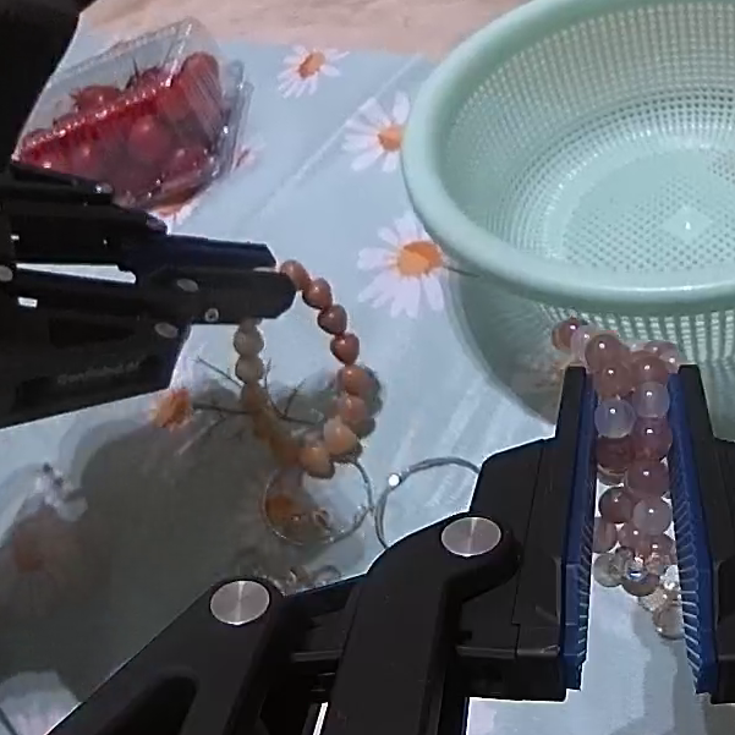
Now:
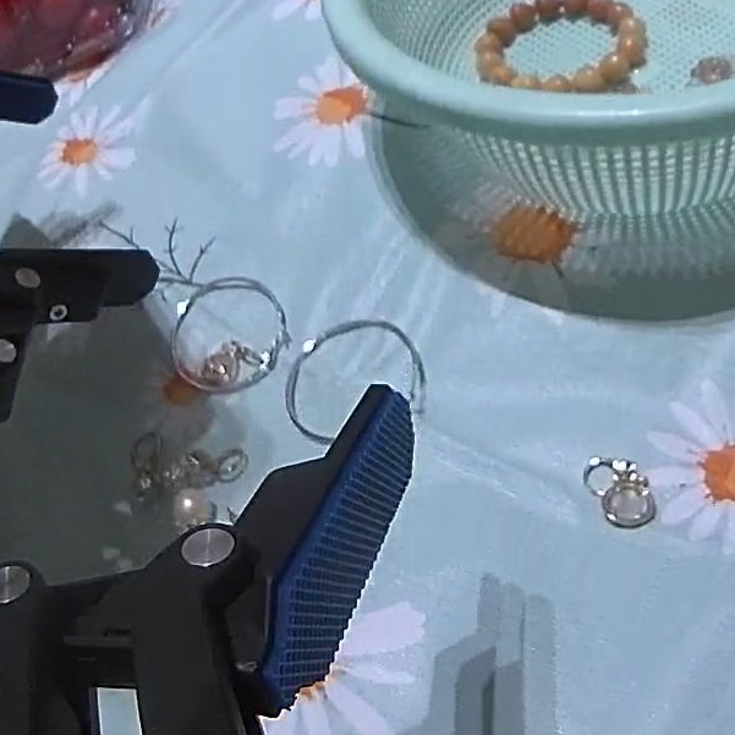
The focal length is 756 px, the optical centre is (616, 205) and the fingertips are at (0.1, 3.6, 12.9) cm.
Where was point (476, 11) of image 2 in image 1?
[541, 169]
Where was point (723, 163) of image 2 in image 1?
out of view
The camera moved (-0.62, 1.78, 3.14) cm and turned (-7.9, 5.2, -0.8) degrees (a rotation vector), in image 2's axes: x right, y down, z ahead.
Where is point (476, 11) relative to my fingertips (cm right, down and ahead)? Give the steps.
Match in image 1: (541, 169)
Lens distortion: too large to triangulate
Estimated depth ~ 32.0 cm
Right of the camera ~ -6.2 cm
Down from the camera ~ -8.5 cm
Offset = (right, down, depth) - fingertips = (-6.2, -8.5, 32.0) - (0.1, 3.6, 12.9) = (-6.3, -12.1, 19.1) cm
Between the fingers? no
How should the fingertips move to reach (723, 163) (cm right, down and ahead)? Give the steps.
Match in image 1: out of view, so can't triangulate
Estimated depth ~ 21.9 cm
Right of the camera = (x - centre x) * depth / focal length = (723 - 616) * 21.9 / 756 = 3.1 cm
Down from the camera = (y - centre y) * depth / focal length = (163 - 205) * 21.9 / 756 = -1.2 cm
Offset = (right, down, depth) - fingertips = (3.1, -1.2, 21.9) - (0.1, 3.6, 12.9) = (3.0, -4.8, 9.0) cm
Between the fingers? no
